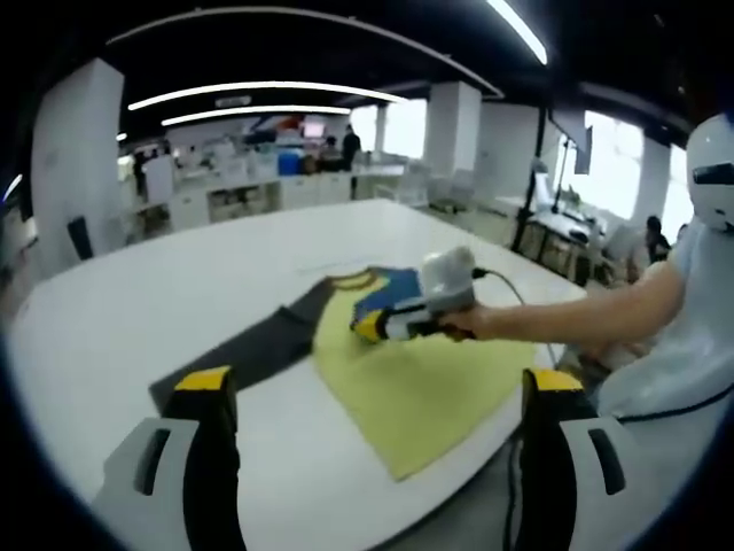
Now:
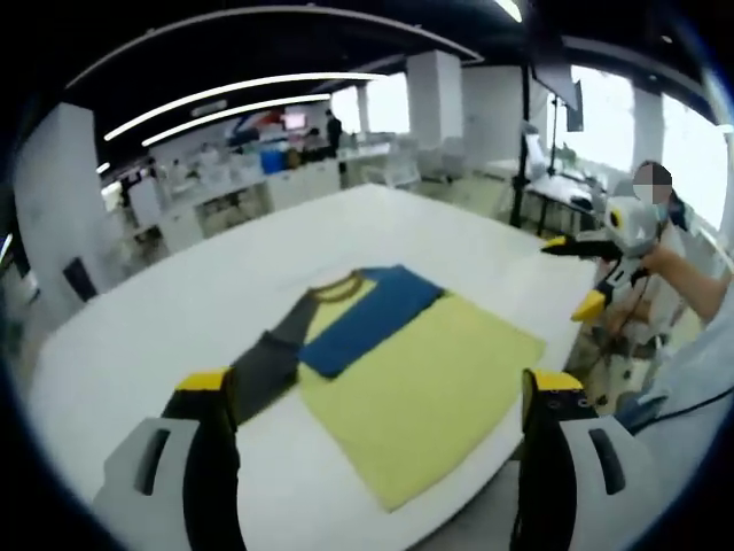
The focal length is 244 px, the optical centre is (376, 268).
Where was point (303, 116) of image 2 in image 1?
[322, 126]
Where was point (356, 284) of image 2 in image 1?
[370, 278]
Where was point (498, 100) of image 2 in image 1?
[512, 138]
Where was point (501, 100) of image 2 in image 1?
[516, 139]
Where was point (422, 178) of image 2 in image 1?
[429, 205]
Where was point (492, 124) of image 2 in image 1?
[503, 161]
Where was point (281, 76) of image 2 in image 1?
[308, 83]
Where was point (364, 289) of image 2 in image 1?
[377, 284]
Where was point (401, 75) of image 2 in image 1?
[423, 101]
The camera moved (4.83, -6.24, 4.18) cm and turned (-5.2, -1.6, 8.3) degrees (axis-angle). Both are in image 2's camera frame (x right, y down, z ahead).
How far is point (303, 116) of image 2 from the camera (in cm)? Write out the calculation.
In image 1: (322, 126)
Lens distortion: too large to triangulate
Depth ≈ 441.3 cm
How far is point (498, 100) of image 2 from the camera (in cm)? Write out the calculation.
In image 1: (512, 138)
Lens distortion: too large to triangulate
Depth ≈ 352.6 cm
